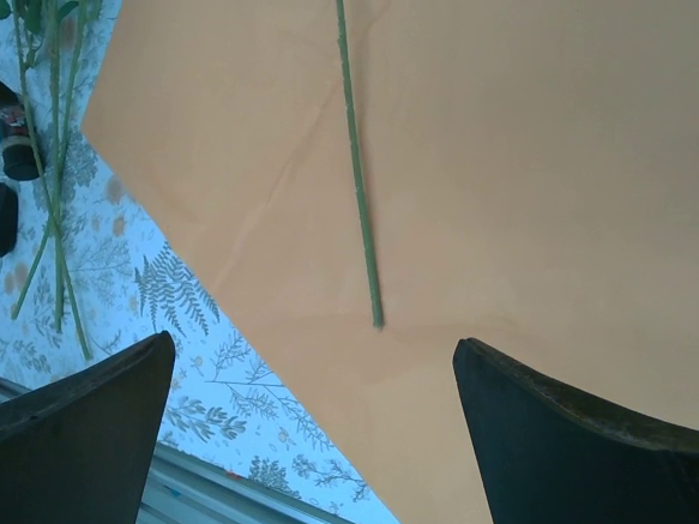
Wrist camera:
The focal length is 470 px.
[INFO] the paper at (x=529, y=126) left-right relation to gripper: Right
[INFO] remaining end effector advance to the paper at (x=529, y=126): 147 mm
